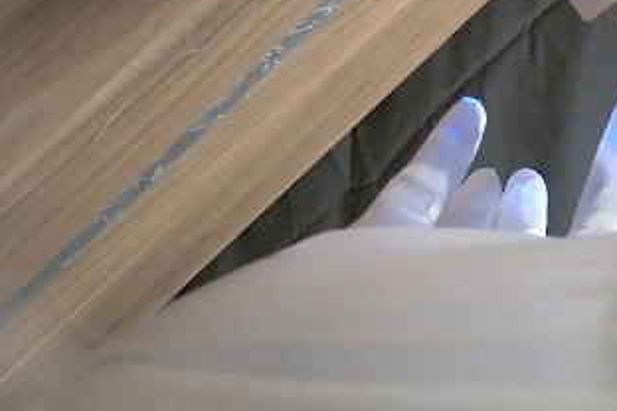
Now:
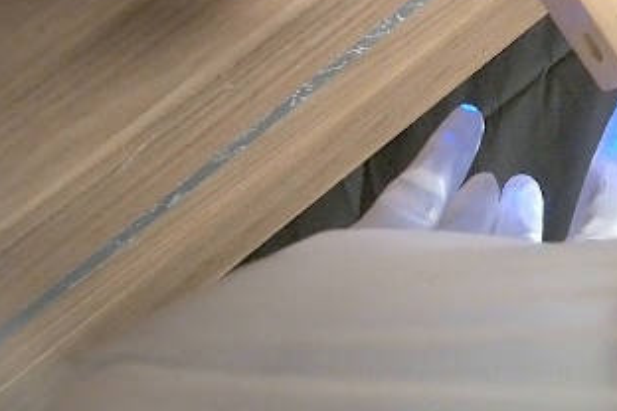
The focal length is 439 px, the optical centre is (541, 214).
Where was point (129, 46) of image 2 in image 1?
[81, 6]
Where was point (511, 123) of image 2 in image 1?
[497, 84]
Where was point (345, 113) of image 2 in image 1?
[323, 78]
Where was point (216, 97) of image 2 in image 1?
[183, 62]
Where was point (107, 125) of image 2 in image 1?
[73, 93]
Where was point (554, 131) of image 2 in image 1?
[541, 87]
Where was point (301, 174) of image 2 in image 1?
[286, 144]
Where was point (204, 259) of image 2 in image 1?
[198, 235]
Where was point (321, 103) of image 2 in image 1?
[296, 67]
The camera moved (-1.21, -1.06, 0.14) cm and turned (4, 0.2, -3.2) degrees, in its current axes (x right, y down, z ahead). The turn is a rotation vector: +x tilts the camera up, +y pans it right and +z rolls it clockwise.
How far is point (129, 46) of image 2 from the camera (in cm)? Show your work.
Match in image 1: (81, 6)
Lens distortion: small, but non-square pixels can throw off triangulation
Estimated depth ≈ 17.1 cm
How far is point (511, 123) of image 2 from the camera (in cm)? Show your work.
Match in image 1: (497, 84)
Lens distortion: small, but non-square pixels can throw off triangulation
Estimated depth ≈ 56.5 cm
